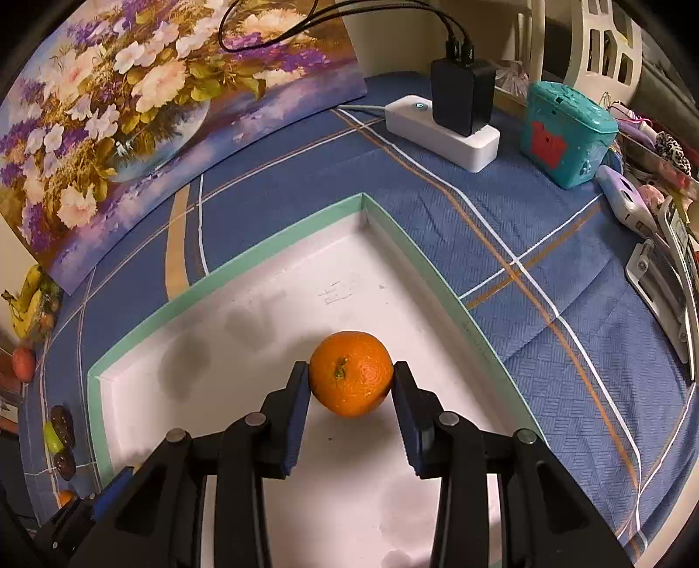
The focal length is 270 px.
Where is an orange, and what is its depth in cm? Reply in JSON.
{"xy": [350, 365], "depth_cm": 10.5}
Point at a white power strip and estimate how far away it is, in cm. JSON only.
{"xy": [409, 115], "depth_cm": 21.1}
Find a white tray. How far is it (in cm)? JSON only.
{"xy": [202, 363], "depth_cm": 16.8}
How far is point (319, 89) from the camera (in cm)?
26.9
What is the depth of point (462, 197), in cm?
17.8
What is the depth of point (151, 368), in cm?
17.5
